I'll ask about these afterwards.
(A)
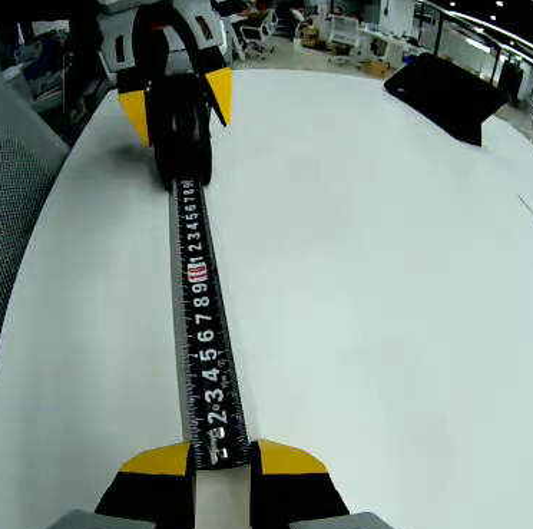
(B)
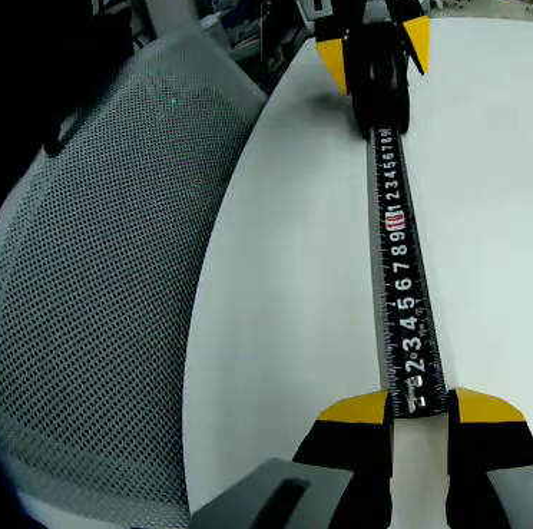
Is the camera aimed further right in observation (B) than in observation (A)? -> no
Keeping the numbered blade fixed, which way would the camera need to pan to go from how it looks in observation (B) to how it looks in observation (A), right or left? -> right
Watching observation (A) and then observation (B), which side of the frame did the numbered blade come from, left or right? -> left
